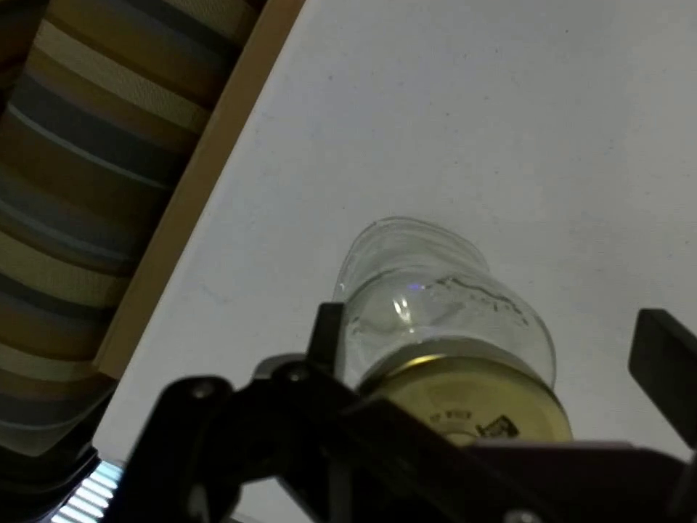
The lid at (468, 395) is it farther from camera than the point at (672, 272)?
Nope
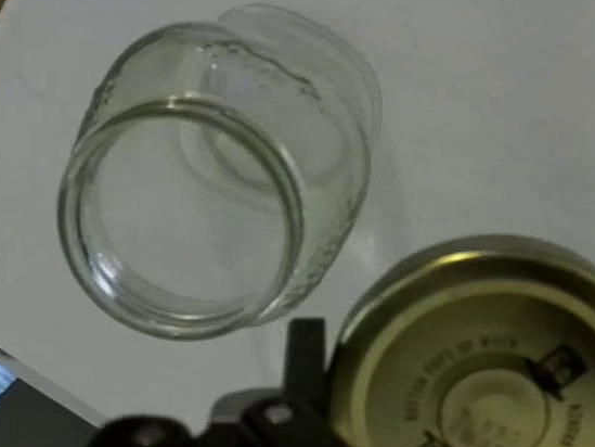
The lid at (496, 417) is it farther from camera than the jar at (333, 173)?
Nope
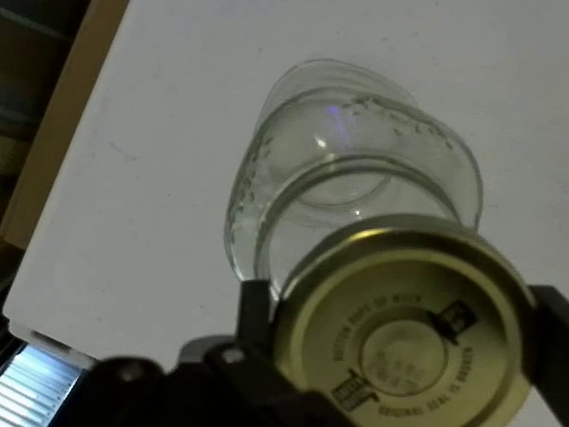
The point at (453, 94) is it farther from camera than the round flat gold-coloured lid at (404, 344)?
Yep
